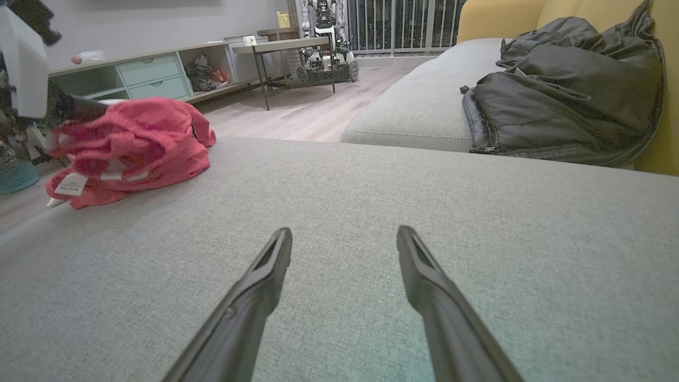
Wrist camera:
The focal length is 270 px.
Q: check: width of the garment at (135, 149) < 200 mm?
[A] No
[B] Yes
A: [B]
Q: Tell me how far into the scene the garment at (135, 149) sits, measured from the camera.
[A] 452 mm
[B] 285 mm
A: [B]
